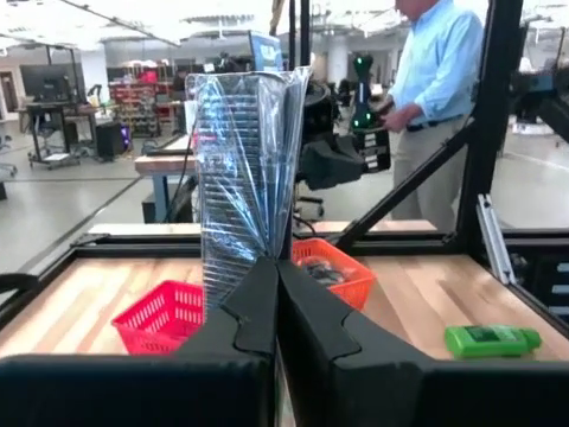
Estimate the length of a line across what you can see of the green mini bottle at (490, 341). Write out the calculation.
Real size ≈ 10.6 cm
Edges: (446, 343), (541, 340)
Size in pixels = √((541 - 446)² + (343 - 340)²) = 95 px
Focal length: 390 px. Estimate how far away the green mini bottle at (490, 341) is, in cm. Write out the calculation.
Depth = focal length · real size / size in pixels = 390 · 10.6 / 95 = 43.5 cm
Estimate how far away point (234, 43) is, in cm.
476.0
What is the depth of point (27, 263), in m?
2.783
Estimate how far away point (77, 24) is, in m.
4.453
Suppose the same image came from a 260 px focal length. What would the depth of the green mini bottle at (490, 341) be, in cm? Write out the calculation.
Depth = focal length · real size / size in pixels = 260 · 10.6 / 95 = 29.0 cm
